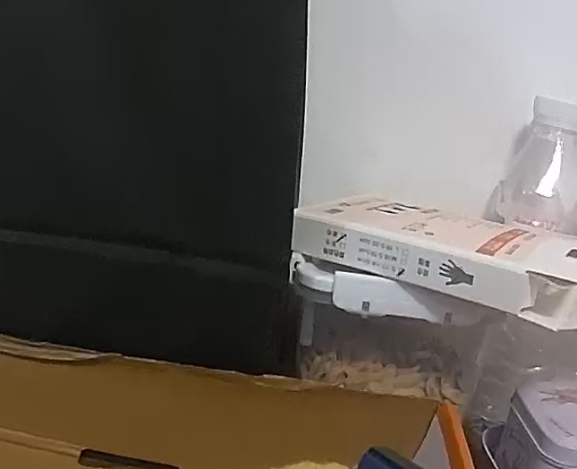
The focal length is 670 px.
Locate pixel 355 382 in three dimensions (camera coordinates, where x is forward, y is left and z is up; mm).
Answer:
(349, -37, -78)

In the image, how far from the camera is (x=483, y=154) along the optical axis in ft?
1.388

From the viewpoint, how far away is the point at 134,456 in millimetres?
349

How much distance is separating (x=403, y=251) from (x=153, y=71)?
14.7 centimetres

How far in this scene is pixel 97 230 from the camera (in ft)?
1.087

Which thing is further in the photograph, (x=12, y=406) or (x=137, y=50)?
(x=12, y=406)

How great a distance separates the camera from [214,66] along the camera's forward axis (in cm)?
30.5

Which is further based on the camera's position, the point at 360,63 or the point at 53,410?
the point at 360,63

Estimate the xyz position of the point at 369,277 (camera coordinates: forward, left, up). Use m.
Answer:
(0.326, -0.040, -0.021)

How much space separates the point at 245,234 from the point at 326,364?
0.284 feet

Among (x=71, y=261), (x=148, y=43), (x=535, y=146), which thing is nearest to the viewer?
(x=148, y=43)

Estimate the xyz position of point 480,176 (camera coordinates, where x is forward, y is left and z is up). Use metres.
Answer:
(0.428, -0.128, 0.039)

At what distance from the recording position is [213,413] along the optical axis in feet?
1.106

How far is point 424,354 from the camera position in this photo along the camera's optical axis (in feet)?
1.157

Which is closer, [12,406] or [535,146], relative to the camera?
[12,406]

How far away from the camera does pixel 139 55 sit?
309 millimetres

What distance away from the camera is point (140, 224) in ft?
1.076

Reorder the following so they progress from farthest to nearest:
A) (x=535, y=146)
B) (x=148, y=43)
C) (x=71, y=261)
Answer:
(x=535, y=146)
(x=71, y=261)
(x=148, y=43)

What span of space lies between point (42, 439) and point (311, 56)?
0.287 m

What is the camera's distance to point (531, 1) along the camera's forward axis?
0.395m

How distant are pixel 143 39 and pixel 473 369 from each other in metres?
0.239

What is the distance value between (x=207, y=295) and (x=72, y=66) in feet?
0.440

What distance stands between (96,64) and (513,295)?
0.226 m
